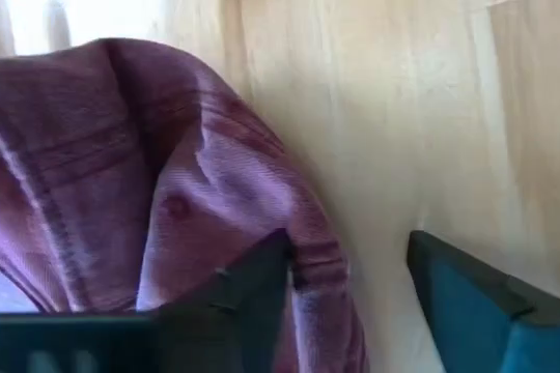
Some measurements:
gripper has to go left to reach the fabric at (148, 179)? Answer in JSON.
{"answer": true}
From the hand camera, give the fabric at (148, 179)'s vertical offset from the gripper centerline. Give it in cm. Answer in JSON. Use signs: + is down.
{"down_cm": -2.1}
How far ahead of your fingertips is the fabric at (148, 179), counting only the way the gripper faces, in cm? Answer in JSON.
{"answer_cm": 0.7}
